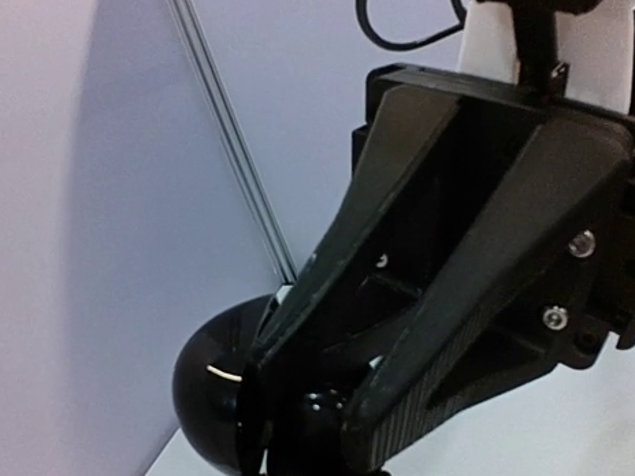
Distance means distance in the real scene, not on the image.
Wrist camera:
Distance, pixel (446, 432) to pixel (504, 446)? -> 7.6 cm.
Which object has the greater depth, pixel (597, 237) or pixel (504, 446)? -> Pixel (504, 446).
Which has the larger depth value, pixel (170, 101) or pixel (446, 432)? -> Pixel (170, 101).
Looking at this photo, what's the depth of pixel (11, 371)? -> 46.3 cm.
Estimate the distance that separates pixel (502, 380) and pixel (597, 237). -> 3.9 cm.
How far is pixel (11, 371) located from pixel (170, 101)? -> 52.3 cm.
What's the distance to pixel (575, 458) from the camera position? -> 41.7 cm.
What is the distance between the camera and pixel (502, 380)? -> 10.0 cm.
